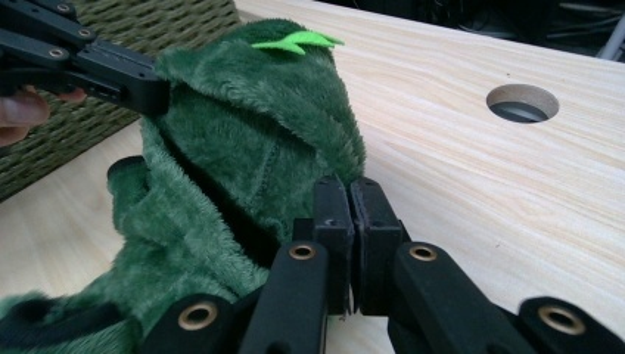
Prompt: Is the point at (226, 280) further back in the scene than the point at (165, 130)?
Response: No

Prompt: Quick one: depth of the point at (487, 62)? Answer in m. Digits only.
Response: 0.286

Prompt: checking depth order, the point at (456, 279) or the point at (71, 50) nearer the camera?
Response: point at (456, 279)

